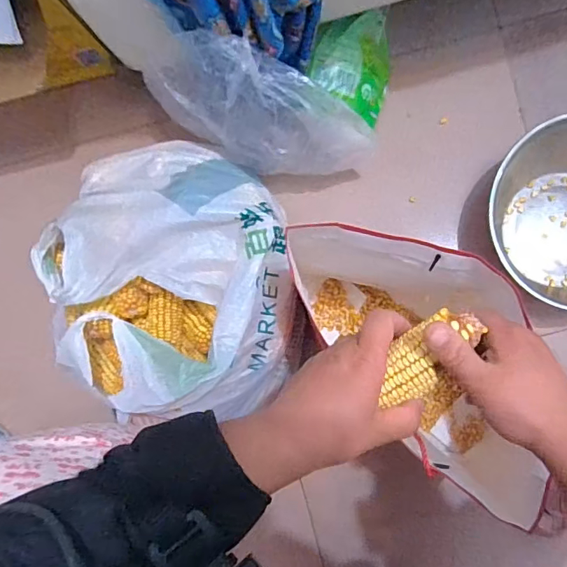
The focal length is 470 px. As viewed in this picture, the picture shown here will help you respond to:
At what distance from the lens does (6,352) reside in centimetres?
90.2

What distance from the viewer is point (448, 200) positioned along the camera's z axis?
0.764 metres

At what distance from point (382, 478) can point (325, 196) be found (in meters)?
0.482

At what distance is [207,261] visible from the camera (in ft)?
2.069

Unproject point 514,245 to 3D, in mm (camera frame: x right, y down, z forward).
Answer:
(380, -61, 739)

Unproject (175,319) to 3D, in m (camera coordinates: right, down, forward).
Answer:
(-0.146, 0.055, 0.702)

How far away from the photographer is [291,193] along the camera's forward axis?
0.820m

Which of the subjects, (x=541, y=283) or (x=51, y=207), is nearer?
(x=541, y=283)

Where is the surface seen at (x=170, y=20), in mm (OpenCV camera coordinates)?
(-119, -290, 606)

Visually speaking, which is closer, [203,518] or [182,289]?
[203,518]

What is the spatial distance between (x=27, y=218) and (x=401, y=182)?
0.660 m

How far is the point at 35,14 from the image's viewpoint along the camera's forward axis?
0.652 m

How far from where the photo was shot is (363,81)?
742 mm

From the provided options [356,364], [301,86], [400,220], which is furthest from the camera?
[400,220]

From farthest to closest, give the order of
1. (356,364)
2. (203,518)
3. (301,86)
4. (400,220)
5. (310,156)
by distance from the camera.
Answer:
(400,220), (310,156), (301,86), (356,364), (203,518)

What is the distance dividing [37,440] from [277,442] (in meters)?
0.197

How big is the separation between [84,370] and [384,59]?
651 mm

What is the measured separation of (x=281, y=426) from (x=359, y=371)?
0.210 feet

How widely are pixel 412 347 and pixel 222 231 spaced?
0.362 metres

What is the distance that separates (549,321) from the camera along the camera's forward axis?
0.715 metres

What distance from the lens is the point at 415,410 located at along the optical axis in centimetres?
32.5

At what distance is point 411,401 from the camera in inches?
13.11

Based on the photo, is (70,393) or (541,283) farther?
(70,393)
